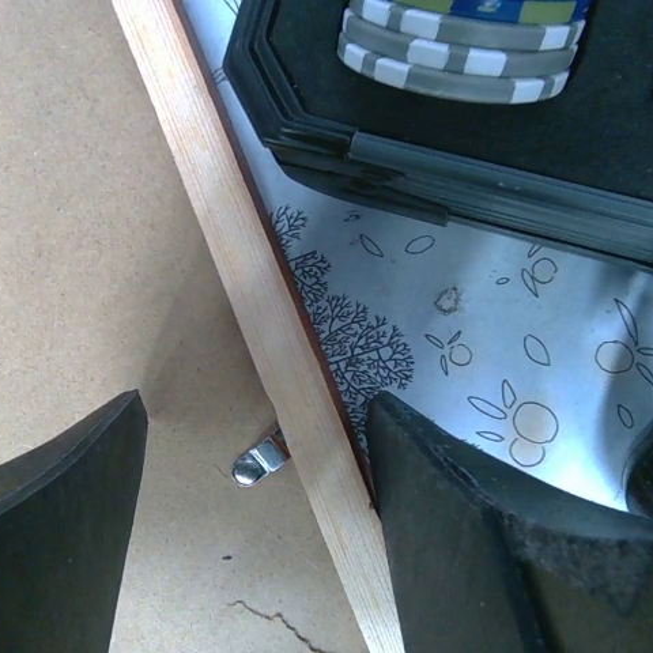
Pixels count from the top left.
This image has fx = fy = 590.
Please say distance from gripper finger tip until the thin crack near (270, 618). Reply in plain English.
Roughly 57 mm.
